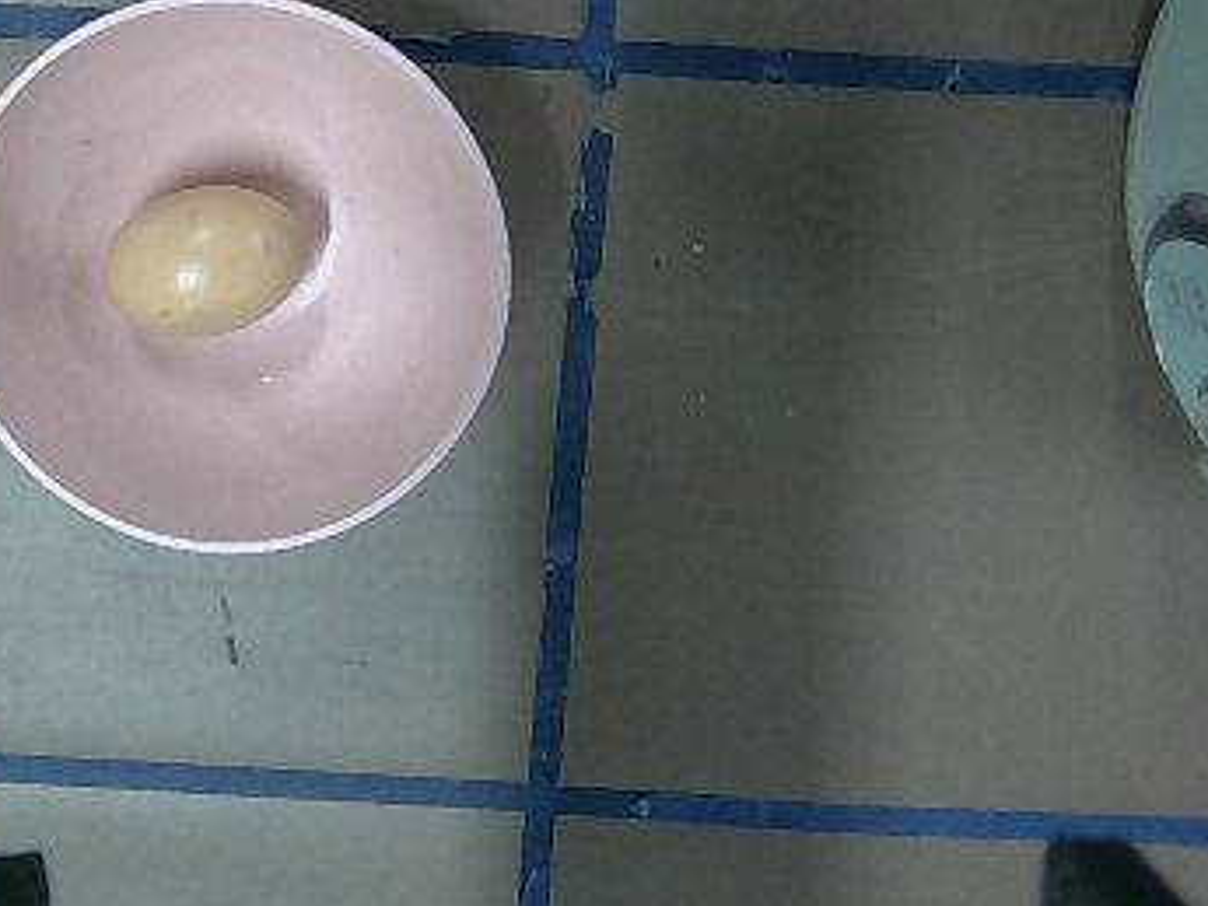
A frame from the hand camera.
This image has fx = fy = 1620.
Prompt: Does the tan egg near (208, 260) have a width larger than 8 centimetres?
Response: Nope.

